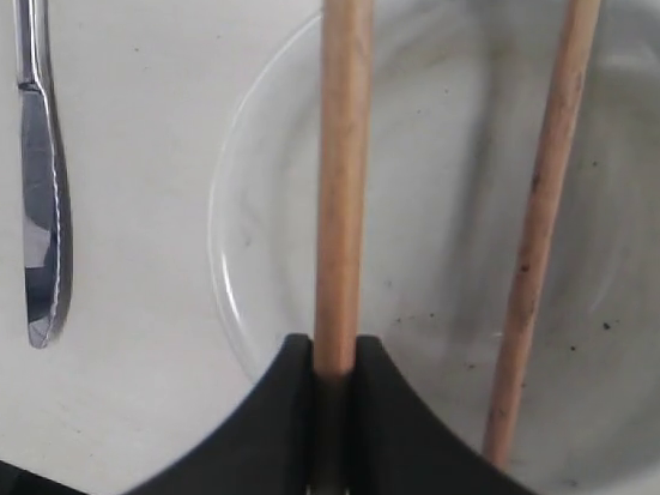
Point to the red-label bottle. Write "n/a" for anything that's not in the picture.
n/a
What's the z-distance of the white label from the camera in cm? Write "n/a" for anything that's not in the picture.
n/a
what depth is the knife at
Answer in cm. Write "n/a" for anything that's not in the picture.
Roughly 21.9 cm
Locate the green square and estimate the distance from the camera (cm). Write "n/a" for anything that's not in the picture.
n/a
